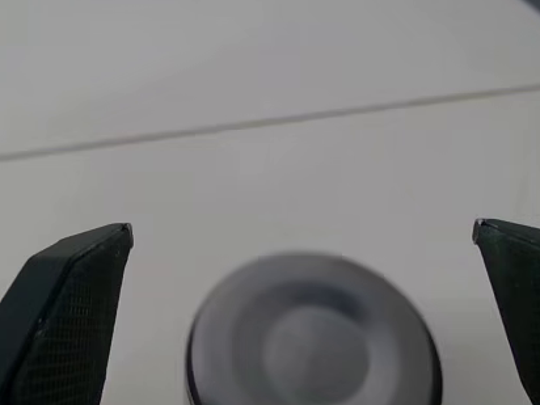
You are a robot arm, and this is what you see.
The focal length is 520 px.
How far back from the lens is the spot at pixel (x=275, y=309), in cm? The spot at pixel (x=275, y=309) sits about 9.3 centimeters away.
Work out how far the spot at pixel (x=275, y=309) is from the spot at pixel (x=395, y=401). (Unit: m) Around 0.025 meters, point to point.
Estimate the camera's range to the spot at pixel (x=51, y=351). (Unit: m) That's 0.065 meters.
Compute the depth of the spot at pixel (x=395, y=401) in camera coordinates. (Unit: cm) Around 8.6 centimeters.
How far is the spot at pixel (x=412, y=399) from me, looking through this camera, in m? Depth: 0.088 meters.
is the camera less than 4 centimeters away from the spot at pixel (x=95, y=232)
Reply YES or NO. NO.
